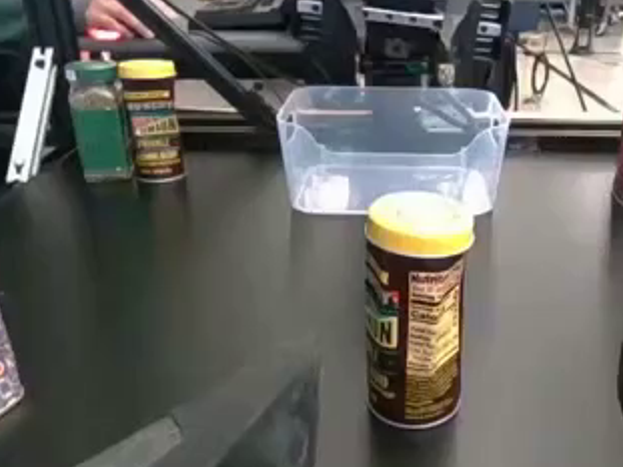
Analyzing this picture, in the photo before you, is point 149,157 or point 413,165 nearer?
point 413,165

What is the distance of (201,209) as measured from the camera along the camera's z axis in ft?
1.982

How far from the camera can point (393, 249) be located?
0.286 meters

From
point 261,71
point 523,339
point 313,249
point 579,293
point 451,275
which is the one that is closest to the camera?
point 451,275

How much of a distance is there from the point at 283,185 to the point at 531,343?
0.336 m

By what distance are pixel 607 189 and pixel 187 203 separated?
412mm

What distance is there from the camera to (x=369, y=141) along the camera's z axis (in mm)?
648

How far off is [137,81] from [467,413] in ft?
1.482

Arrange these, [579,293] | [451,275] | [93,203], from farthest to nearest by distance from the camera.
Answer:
[93,203] > [579,293] > [451,275]

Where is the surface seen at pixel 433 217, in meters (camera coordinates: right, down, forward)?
(0.056, -0.007, 0.293)

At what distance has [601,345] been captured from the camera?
38.1 cm

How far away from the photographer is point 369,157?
557mm

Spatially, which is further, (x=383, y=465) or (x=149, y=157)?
(x=149, y=157)

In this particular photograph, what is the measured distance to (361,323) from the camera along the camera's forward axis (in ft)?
1.376

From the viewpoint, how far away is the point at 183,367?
38.8 centimetres

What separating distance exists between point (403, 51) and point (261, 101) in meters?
0.226

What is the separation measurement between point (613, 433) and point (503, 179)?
0.384 metres

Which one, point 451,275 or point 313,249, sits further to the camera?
point 313,249

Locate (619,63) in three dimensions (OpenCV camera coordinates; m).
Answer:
(1.775, -0.987, 3.536)

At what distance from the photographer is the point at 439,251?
28.1 centimetres

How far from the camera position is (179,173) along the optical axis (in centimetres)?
68.3

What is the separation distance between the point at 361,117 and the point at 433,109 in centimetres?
7.4

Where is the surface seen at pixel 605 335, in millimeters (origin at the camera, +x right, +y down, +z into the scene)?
(189, 66, 392)
